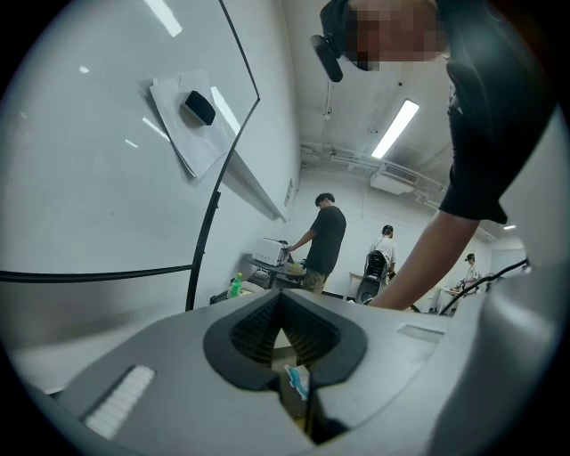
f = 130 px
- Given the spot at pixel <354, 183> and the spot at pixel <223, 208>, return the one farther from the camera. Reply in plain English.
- My answer is the spot at pixel <354, 183>.
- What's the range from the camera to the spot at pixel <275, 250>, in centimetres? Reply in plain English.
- About 144 centimetres.
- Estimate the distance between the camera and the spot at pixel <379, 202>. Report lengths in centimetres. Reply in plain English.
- I'd estimate 309 centimetres.
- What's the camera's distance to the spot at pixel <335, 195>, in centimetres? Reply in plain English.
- Roughly 331 centimetres from the viewpoint.
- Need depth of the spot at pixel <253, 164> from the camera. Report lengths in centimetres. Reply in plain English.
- Roughly 103 centimetres.
